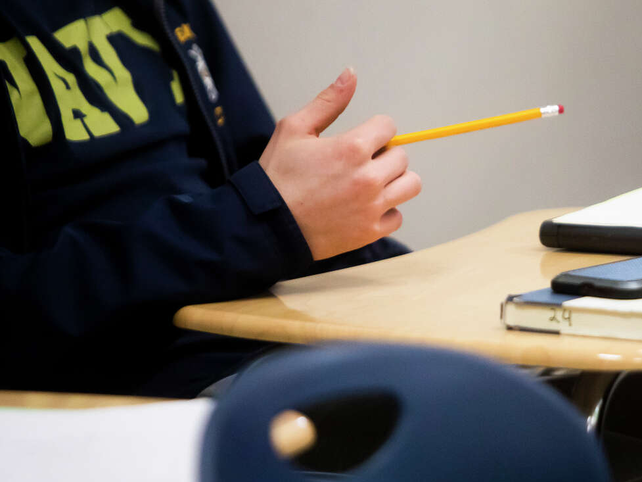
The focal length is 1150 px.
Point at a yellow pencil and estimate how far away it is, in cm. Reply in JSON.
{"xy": [476, 125], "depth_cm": 80.7}
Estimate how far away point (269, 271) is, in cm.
76.0
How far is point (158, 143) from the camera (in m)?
0.909
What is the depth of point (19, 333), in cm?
74.7
